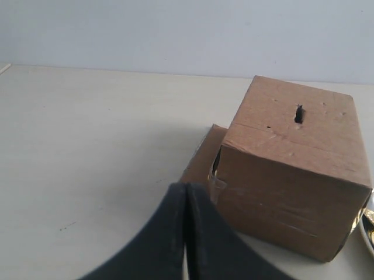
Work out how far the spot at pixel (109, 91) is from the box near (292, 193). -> ~417 mm
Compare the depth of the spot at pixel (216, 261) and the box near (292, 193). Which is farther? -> the box near (292, 193)
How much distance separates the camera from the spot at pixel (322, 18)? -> ~589 mm
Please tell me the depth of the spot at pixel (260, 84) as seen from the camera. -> ~398 mm
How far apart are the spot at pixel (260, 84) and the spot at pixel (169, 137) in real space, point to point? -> ~161 mm
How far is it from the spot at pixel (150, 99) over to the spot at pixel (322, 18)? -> ~385 mm
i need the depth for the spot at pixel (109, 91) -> ~574 mm
